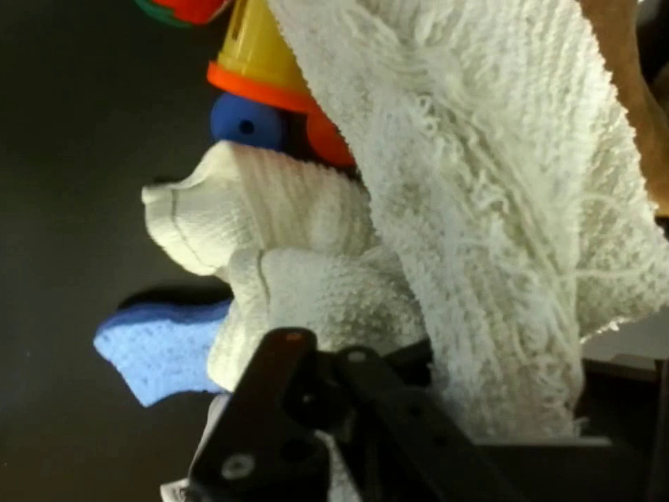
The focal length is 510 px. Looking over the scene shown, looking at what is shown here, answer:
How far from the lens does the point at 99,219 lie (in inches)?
12.09

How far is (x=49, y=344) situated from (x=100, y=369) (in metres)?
0.036

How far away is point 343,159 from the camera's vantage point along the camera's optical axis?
0.836 feet

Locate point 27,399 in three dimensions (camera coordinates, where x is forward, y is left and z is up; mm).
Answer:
(399, 226, -110)

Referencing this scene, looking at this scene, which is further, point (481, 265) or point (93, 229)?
point (93, 229)

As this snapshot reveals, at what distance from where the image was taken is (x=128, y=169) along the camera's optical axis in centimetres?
28.8

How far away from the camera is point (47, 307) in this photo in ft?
1.141

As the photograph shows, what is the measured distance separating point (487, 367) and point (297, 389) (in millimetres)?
44

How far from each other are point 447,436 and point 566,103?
84 mm

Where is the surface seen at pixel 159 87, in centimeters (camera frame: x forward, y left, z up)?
(26.2, 8.6, 8.1)

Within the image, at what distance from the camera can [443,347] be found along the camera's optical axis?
0.406 ft

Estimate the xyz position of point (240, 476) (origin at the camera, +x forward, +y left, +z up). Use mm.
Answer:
(85, 15, -37)

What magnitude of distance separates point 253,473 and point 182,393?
0.306m

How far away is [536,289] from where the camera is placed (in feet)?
0.379

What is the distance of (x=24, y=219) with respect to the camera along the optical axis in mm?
314

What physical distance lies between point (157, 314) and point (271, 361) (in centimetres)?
22.4

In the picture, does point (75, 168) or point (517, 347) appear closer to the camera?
point (517, 347)

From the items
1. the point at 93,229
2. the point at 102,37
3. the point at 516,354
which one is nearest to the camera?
the point at 516,354

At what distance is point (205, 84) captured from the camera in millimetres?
259

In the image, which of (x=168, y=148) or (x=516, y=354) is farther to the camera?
(x=168, y=148)

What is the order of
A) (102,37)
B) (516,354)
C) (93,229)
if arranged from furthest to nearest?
(93,229) > (102,37) > (516,354)

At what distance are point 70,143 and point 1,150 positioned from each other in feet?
0.134

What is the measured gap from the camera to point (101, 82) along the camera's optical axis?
266mm
